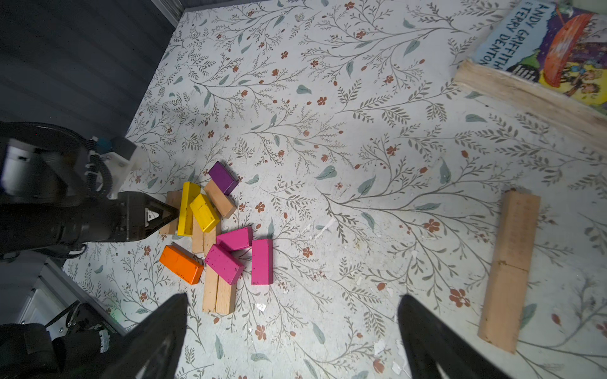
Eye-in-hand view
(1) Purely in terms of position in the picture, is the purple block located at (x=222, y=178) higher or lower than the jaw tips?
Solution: higher
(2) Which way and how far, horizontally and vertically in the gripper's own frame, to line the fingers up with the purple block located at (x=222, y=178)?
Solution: left by 13.1 centimetres, then down by 7.2 centimetres
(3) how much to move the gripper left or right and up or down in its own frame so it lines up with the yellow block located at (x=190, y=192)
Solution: left by 19.0 centimetres, then down by 9.5 centimetres
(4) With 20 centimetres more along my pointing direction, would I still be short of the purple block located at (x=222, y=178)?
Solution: yes
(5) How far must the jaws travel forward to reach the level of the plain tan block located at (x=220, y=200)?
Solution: 25.9 centimetres
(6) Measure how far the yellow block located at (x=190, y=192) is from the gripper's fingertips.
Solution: 34.9 centimetres
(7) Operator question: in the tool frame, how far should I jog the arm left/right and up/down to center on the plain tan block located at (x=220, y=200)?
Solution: left by 13.2 centimetres, then down by 10.0 centimetres
